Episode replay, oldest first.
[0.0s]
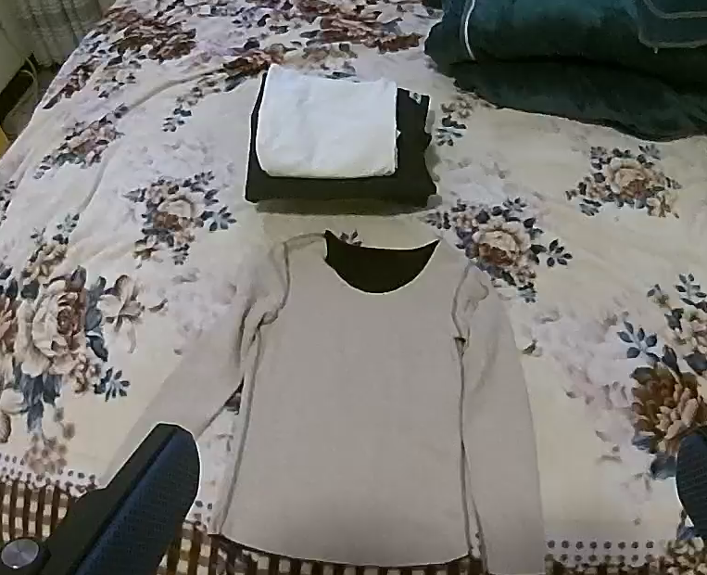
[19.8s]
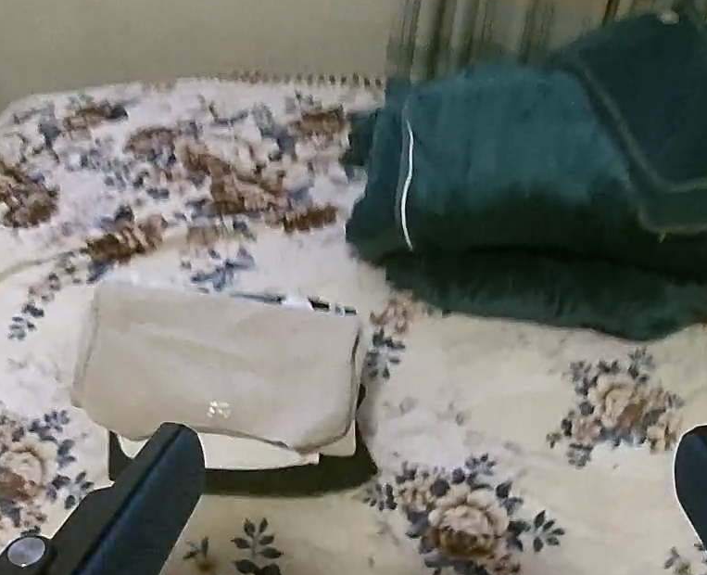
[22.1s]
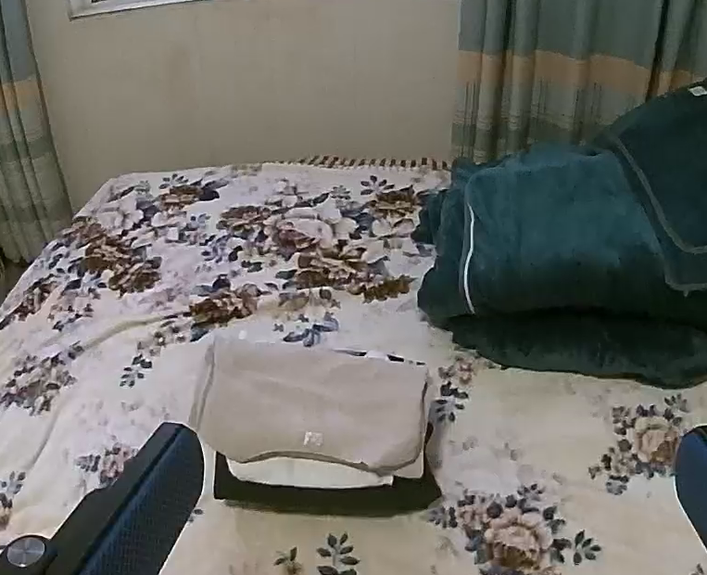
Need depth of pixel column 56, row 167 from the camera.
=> about 1826mm
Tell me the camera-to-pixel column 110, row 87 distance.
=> about 1671mm
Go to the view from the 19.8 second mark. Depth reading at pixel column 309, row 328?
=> about 580mm
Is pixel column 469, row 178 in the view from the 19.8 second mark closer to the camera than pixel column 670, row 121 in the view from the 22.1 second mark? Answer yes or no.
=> yes
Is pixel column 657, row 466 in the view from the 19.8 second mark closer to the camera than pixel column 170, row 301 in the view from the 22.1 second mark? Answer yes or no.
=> yes
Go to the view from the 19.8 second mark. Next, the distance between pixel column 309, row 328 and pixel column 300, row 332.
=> about 10mm
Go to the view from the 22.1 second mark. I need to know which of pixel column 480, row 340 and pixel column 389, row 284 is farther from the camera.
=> pixel column 389, row 284
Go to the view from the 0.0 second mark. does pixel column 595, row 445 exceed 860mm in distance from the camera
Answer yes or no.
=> no
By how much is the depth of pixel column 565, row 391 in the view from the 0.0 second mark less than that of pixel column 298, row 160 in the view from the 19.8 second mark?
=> 383mm
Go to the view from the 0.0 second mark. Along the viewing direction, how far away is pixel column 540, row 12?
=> about 870mm
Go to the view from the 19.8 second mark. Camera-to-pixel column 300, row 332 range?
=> about 575mm
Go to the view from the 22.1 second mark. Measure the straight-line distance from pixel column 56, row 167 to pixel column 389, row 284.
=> about 1427mm
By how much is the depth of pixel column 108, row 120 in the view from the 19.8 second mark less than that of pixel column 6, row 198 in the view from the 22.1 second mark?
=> 641mm
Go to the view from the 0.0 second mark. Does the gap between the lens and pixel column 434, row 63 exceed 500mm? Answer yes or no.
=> yes
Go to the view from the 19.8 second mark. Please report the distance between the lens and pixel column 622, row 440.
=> about 647mm
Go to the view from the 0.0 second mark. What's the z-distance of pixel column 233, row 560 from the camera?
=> about 570mm
